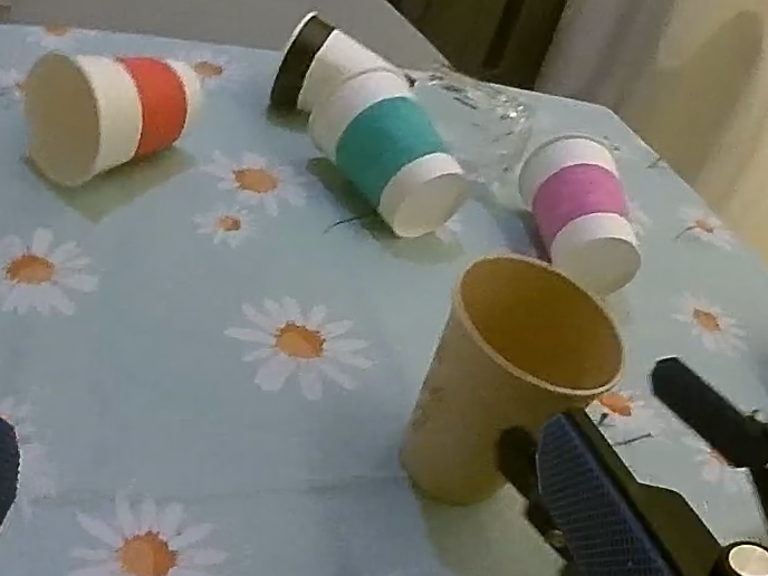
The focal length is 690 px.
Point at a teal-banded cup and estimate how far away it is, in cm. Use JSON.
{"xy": [368, 125], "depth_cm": 40.3}
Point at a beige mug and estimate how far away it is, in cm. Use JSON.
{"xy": [530, 347], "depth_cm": 26.3}
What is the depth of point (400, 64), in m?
0.760
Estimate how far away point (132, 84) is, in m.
0.364
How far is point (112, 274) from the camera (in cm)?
32.6
